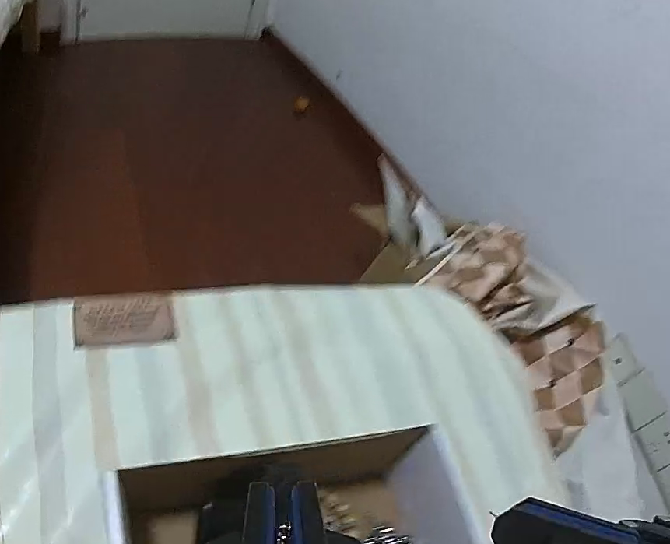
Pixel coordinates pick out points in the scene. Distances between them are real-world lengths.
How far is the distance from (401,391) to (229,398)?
0.428 ft

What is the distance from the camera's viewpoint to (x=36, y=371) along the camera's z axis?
267 millimetres

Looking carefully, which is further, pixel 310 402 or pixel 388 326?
pixel 388 326

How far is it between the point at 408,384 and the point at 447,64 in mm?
1051

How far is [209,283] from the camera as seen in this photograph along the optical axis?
0.982 m

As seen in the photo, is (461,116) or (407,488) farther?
(461,116)

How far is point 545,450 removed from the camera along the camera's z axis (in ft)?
1.179

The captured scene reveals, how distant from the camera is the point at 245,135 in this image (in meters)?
1.446

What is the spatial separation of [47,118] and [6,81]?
0.423 metres

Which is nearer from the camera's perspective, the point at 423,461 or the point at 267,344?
the point at 423,461

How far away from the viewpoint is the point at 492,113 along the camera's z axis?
1.052m

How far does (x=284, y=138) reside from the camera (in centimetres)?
149.2

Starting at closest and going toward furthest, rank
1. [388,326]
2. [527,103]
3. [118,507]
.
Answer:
[118,507] < [388,326] < [527,103]

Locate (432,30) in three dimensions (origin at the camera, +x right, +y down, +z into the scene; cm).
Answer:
(27.8, -67.2, 118.0)

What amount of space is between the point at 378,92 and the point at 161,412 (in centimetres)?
137.2

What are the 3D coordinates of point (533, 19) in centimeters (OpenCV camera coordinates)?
(44.2, -57.5, 88.4)

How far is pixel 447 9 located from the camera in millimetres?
1113

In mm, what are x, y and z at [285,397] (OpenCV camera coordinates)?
(-33, 86, 318)

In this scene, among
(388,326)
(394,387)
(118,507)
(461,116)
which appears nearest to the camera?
(118,507)

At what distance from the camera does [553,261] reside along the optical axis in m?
0.941

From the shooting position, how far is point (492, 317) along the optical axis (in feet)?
2.513

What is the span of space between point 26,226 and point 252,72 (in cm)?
119.5

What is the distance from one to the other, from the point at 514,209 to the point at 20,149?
4.261 ft
